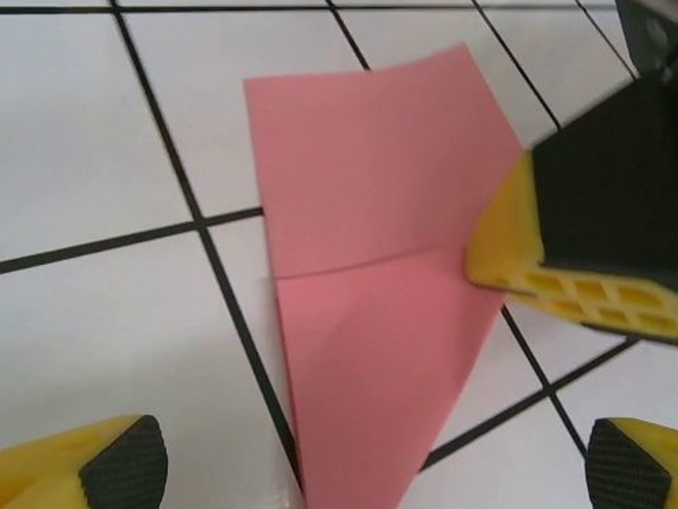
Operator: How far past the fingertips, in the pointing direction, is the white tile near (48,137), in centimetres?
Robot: The white tile near (48,137): 10.3 centimetres.
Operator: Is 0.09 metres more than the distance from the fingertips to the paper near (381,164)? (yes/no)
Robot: No
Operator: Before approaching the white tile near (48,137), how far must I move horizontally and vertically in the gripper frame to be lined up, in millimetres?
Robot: Shift 107 millimetres left and 26 millimetres up.
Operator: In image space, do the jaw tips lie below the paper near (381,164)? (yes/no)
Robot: Yes.
